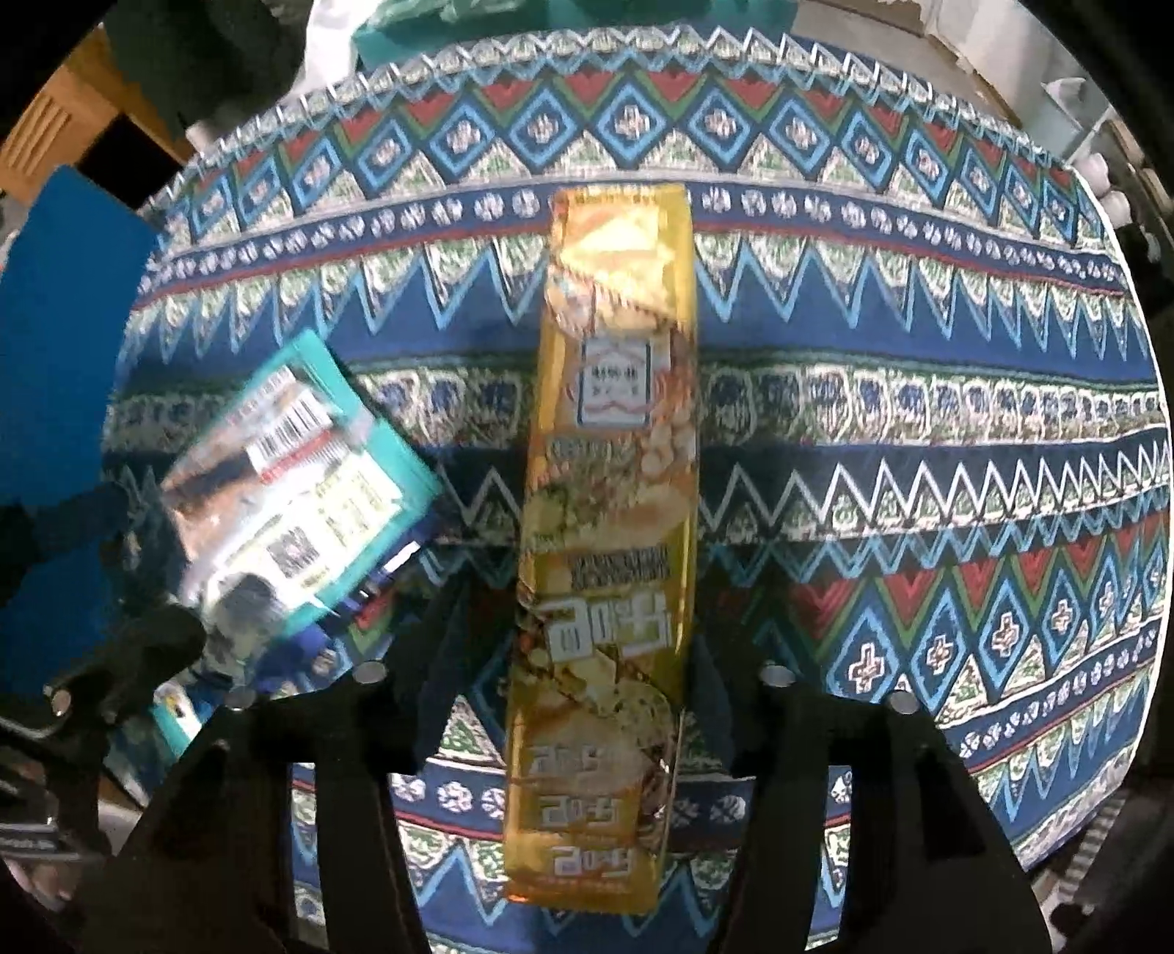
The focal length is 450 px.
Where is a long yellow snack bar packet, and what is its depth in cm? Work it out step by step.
Position in the image: (609, 514)
Endpoints: (522, 540), (695, 553)
Span in pixels = sqrt((695 - 522)^2 + (553 - 540)^2) = 173 px
Real span ≈ 3.9 cm
Depth = focal length * real span / span in pixels = 450 * 3.9 / 173 = 10.1 cm
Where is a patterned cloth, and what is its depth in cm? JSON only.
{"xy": [935, 432], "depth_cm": 12.0}
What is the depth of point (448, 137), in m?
0.149
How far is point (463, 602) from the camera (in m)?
0.109
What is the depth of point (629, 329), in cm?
10.7
